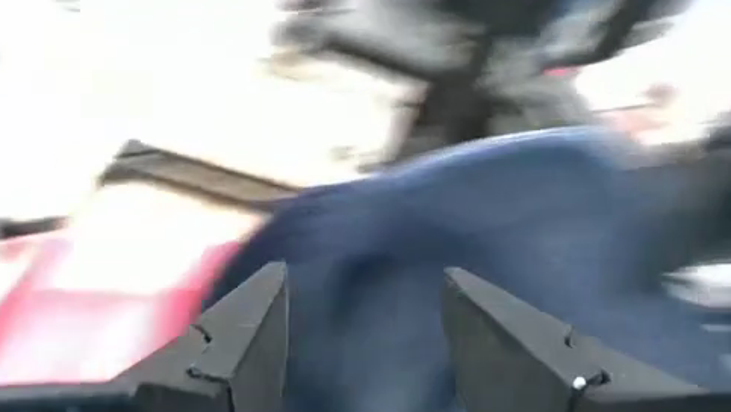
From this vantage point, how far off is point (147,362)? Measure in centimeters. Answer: 6.1 centimeters
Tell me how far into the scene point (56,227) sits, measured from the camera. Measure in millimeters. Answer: 501 millimeters
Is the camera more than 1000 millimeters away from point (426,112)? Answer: Nope
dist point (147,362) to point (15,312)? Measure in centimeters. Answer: 47.3 centimeters
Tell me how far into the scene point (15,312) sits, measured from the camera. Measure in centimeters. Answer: 42.3 centimeters
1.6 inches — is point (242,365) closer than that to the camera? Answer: Nope
